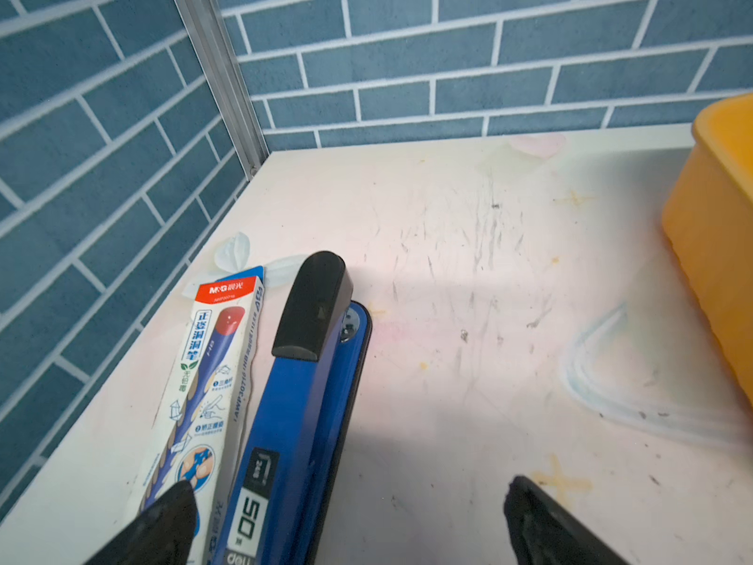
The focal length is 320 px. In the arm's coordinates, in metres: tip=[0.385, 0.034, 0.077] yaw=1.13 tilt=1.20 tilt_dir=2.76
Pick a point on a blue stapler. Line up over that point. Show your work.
Blue stapler: at (300, 401)
Going straight down, the gripper lands at: (370, 533)
Error right in the image ≈ -0.028 m
Error up in the image ≈ 0.045 m
Image right, in the arm's axes = (cos(yaw), sin(yaw)) = (cos(1.13), sin(1.13)) = (0.427, 0.904)
Image up, in the arm's axes = (-sin(yaw), cos(yaw)) = (-0.904, 0.427)
Move = error right × image right + error up × image up = -0.028 × (0.427, 0.904) + 0.045 × (-0.904, 0.427) = (-0.053, -0.006) m
Target = tip + move = (0.385, 0.034) + (-0.053, -0.006) = (0.332, 0.028) m
Length of the move = √((-0.053)² + (-0.006)²) = 0.053 m
Lined up before moving (within 0.02 m)? 0.053 ≥ 0.02, so no
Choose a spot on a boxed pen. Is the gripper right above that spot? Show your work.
Boxed pen: at (212, 366)
Going straight down, the gripper lands at: (370, 533)
Error right in the image ≈ -0.100 m
Error up in the image ≈ 0.090 m
Image right, in the arm's axes = (cos(yaw), sin(yaw)) = (cos(1.13), sin(1.13)) = (0.427, 0.904)
Image up, in the arm's axes = (-sin(yaw), cos(yaw)) = (-0.904, 0.427)
Move = error right × image right + error up × image up = -0.100 × (0.427, 0.904) + 0.090 × (-0.904, 0.427) = (-0.124, -0.052) m
Target = tip + move = (0.385, 0.034) + (-0.124, -0.052) = (0.261, -0.018) m
Length of the move = √((-0.124)² + (-0.052)²) = 0.134 m
Lined up (within 0.02 m)? 0.134 ≥ 0.02, so no
